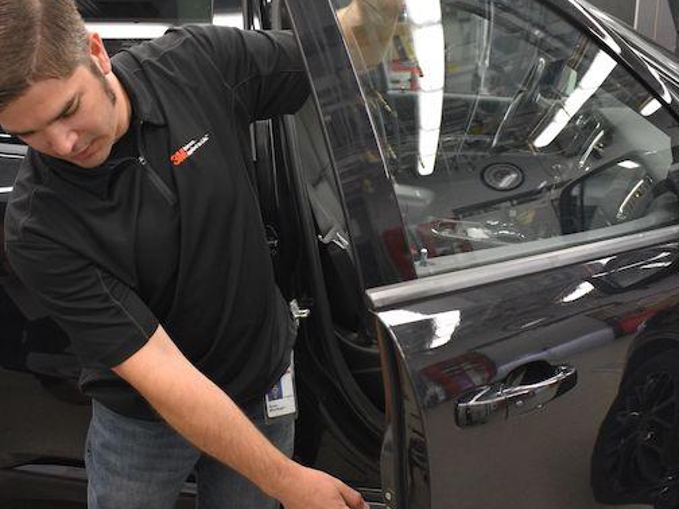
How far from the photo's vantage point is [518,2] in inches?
57.8

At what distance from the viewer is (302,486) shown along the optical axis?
3.85ft

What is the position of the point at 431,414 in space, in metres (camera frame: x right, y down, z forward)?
(0.12, 0.20, 1.06)

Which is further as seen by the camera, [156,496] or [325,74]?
[156,496]

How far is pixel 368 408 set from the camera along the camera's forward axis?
1712mm

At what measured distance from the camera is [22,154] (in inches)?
69.5

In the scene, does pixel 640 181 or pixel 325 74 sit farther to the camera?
pixel 640 181

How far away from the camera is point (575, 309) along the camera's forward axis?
124 cm

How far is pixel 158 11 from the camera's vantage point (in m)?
1.85

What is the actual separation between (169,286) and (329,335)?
0.55m

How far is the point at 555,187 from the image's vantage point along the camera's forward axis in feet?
4.75

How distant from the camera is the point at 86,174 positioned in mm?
1139

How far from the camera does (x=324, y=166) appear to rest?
1.66 m

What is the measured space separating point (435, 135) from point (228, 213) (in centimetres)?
35

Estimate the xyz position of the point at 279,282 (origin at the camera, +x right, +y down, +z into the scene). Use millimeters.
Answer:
(-122, 56, 1719)

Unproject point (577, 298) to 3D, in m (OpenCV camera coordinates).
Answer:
(0.35, 0.07, 1.26)

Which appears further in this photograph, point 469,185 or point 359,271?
point 469,185

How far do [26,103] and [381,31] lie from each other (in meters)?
0.52

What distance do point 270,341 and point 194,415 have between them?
0.25 meters

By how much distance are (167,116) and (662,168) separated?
2.89ft

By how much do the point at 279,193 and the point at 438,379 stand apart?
732mm
